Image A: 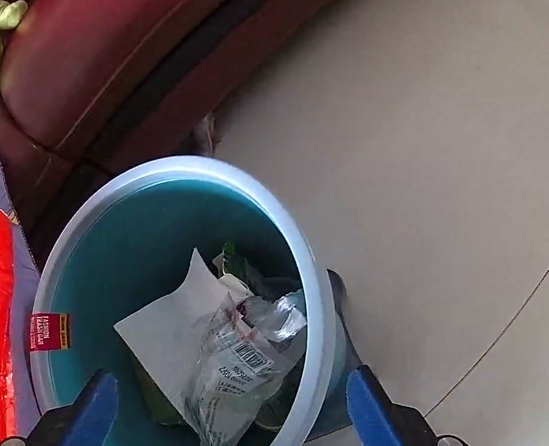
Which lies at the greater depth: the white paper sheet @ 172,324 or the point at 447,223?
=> point at 447,223
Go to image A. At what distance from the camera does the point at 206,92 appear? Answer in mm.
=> 631
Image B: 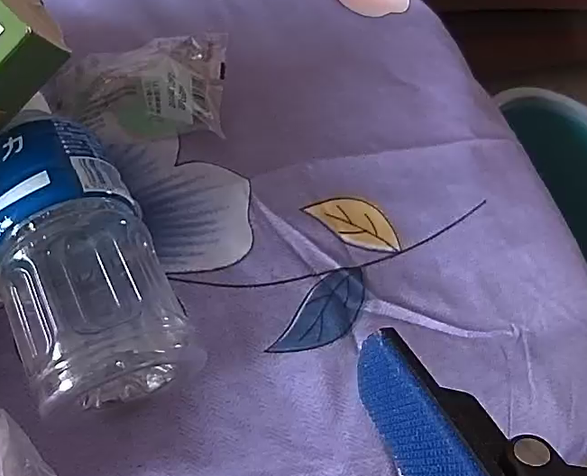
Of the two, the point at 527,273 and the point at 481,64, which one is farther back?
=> point at 481,64
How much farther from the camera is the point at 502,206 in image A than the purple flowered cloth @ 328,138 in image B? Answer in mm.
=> 237
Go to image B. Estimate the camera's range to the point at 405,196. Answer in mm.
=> 300
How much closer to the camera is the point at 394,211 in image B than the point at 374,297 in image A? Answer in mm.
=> 284
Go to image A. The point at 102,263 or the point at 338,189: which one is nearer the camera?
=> point at 102,263
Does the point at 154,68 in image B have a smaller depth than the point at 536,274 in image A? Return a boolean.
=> true
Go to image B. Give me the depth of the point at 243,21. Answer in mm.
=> 357
